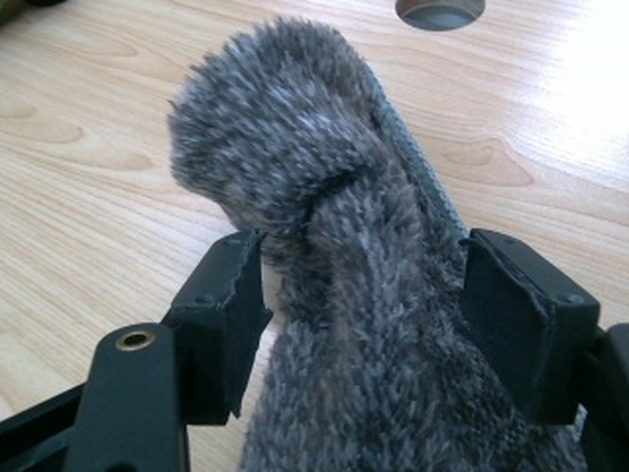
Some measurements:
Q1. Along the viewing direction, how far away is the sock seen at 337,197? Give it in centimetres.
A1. 10.8 cm

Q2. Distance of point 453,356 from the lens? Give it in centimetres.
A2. 11.2 cm

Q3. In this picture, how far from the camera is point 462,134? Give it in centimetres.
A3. 19.1 cm

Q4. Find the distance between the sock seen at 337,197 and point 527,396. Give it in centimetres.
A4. 6.0 cm

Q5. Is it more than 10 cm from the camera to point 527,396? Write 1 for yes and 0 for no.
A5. 0

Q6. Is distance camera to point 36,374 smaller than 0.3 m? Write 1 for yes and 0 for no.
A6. 1

